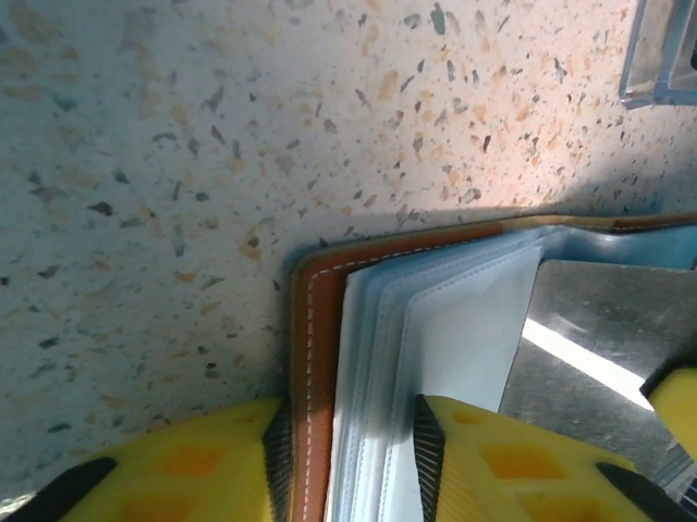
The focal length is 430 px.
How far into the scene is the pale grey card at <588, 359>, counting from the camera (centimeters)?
12.3 cm or so.
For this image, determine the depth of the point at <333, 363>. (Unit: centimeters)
About 8.7 cm from the camera.
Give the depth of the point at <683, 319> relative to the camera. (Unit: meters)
0.112 m from the camera.
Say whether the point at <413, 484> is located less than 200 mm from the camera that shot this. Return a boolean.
True
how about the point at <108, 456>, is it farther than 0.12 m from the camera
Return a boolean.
False
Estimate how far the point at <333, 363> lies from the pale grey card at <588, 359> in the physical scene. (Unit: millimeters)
They're about 82 mm apart.
